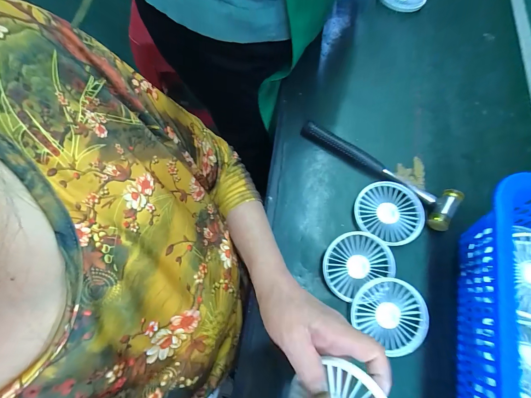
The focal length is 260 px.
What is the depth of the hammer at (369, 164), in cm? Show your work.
Edge pixels: (300, 133), (458, 207)
Physical size parallel to the image plane ≈ 25.9 cm
Size in the image = sqrt((458 - 300)^2 + (207 - 133)^2) = 174 px
Depth = focal length * physical size / size in the image = 260 * 25.9 / 174 = 38.7 cm
